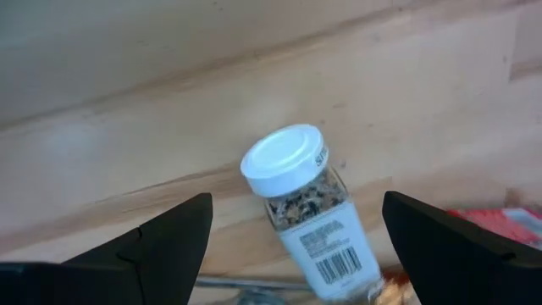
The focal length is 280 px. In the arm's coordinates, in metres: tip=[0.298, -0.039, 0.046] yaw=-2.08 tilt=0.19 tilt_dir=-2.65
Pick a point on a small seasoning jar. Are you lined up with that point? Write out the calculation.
Small seasoning jar: at (290, 176)
Where the gripper would land: (289, 181)
Offset right in the image ≈ 0.000 m
Offset up in the image ≈ 0.002 m
Image right, in the arm's axes = (cos(yaw), sin(yaw)) = (cos(-2.08), sin(-2.08)) = (-0.487, -0.873)
Image up, in the arm's axes = (-sin(yaw), cos(yaw)) = (0.873, -0.487)
Move = offset right × image right + offset up × image up = 0.000 × (-0.487, -0.873) + 0.002 × (0.873, -0.487) = (0.002, -0.001) m
Target = tip + move = (0.298, -0.039) + (0.002, -0.001) = (0.300, -0.040) m
Length of the move = √(0.002² + (-0.001)²) = 0.002 m
Lined up (within 0.02 m)? 0.002 < 0.02, so yes
